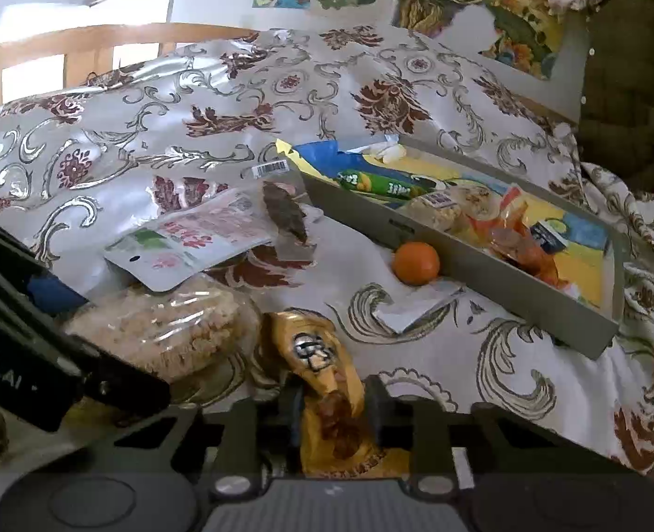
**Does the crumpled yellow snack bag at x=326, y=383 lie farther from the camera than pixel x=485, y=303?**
no

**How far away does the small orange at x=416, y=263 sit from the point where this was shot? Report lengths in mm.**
Maybe 237 mm.

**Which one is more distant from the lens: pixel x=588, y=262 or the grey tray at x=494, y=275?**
Pixel x=588, y=262 is the farther one.

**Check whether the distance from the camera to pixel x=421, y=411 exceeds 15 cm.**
no

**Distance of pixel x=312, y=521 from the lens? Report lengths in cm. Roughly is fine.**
That's 4 cm.

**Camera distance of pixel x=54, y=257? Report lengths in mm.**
About 182 mm.

